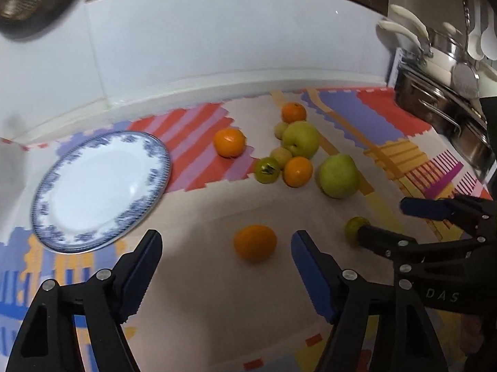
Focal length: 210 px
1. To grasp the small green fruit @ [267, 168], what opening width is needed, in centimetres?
About 2.9 cm
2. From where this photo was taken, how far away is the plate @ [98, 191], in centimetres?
About 23.1 cm
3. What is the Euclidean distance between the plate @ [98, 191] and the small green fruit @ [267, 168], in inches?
About 8.2 in
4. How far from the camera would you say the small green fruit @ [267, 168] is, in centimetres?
About 22.1 cm
